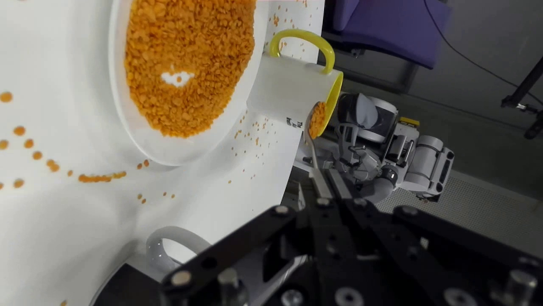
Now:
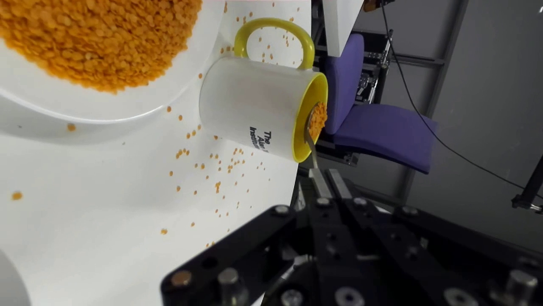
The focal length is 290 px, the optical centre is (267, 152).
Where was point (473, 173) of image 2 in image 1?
[481, 56]
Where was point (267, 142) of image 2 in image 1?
[299, 126]
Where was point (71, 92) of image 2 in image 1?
[193, 139]
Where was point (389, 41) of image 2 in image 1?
out of view
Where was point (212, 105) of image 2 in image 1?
[257, 97]
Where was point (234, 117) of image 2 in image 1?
[274, 107]
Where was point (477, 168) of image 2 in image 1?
[486, 50]
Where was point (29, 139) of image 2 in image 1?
[174, 167]
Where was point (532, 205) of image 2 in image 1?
[518, 105]
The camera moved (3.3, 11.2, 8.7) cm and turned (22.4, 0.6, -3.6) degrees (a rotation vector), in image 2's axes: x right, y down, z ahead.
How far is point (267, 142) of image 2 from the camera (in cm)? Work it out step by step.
Same point in image 1: (299, 126)
Lens distortion: small
Without the rotation = (299, 126) rotated by (-22.4, -0.6, 3.6) degrees = (295, 244)
Disparity in y = 244 - 142 = 102 px
Pixels from centre = 244 - 152 = 92 px
Depth = (focal length * move down - pixels from centre * move ahead) / disparity = (290 * 11.2 - 92 * 8.7) / 102 = (3248 - 800.4) / 102 = 2447.6 / 102 = 24.0 cm
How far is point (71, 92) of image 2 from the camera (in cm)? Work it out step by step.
Same point in image 1: (193, 139)
Lens distortion: small
Without the rotation = (193, 139) rotated by (-22.4, -0.6, 3.6) degrees = (183, 251)
Disparity in y = 251 - 92 = 159 px
Pixels from centre = 251 - 152 = 99 px
Depth = (focal length * move down - pixels from centre * move ahead) / disparity = (290 * 11.2 - 99 * 8.7) / 159 = (3248 - 861.3) / 159 = 2386.7 / 159 = 15.0 cm
